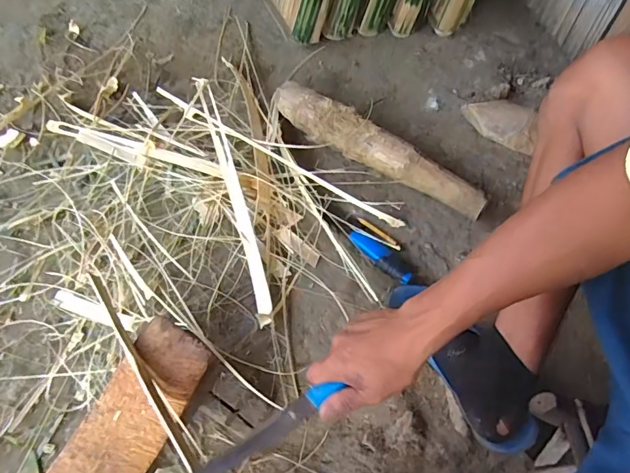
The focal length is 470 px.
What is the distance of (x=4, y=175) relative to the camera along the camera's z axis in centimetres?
89.3

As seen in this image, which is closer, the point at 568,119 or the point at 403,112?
the point at 568,119

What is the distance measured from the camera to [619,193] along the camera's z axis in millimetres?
353

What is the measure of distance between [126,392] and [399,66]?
89.4 cm

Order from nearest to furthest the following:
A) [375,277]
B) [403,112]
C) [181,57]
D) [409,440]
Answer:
[409,440] < [375,277] < [403,112] < [181,57]

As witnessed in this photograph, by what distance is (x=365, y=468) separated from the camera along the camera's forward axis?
606 millimetres

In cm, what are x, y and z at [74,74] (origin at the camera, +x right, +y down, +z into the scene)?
(-54.5, -36.7, 105.2)

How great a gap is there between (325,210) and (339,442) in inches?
14.10

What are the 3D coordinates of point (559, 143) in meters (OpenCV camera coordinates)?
(0.262, -0.100, 0.499)

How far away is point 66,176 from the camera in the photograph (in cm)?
88.7

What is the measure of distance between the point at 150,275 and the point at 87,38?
2.432 feet

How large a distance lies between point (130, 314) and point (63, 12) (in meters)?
0.95

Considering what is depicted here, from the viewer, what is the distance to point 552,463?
22.74 inches

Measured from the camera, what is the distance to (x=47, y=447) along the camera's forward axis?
24.97 inches

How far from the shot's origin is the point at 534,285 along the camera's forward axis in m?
0.40

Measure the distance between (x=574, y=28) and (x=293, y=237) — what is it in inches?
34.02

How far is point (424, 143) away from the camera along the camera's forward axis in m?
0.94

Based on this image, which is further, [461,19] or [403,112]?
[461,19]

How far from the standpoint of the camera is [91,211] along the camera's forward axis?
830 millimetres

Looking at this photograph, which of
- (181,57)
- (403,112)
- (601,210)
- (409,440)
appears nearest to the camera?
(601,210)

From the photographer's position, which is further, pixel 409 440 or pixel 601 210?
pixel 409 440

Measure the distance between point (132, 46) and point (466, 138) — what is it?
2.642 ft

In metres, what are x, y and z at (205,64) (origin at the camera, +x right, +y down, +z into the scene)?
(-0.266, -0.417, 1.129)
